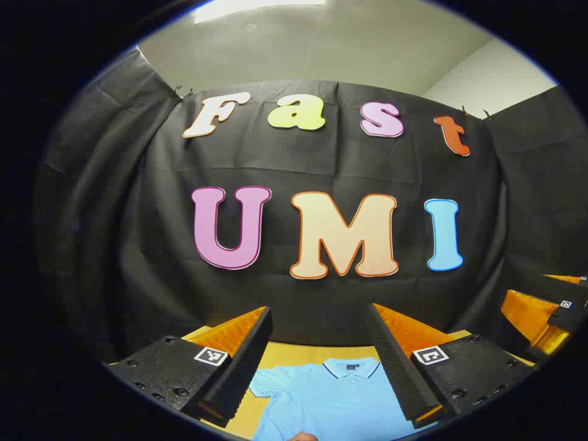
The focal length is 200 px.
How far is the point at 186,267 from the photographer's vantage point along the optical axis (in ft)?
2.054

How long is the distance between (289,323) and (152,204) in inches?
29.75

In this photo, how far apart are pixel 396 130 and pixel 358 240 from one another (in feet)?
1.841

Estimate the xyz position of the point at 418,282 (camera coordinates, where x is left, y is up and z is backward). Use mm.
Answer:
(-390, -226, -504)

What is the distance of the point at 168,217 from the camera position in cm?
66.3

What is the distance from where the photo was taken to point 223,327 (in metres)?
0.103

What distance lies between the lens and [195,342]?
3.14 inches

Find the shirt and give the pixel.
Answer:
(329, 399)

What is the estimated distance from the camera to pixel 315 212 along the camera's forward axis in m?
0.597

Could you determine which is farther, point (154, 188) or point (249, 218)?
point (154, 188)

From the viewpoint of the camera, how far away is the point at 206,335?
0.089 meters

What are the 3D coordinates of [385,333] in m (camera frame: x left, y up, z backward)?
(-0.052, -0.078, -0.089)

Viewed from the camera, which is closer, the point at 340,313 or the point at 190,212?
the point at 340,313

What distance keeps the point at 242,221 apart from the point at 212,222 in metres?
0.115

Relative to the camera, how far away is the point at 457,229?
509mm

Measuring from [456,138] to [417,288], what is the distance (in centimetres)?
76.3

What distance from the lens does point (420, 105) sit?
68.9 centimetres

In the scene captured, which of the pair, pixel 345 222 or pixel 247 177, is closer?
pixel 345 222
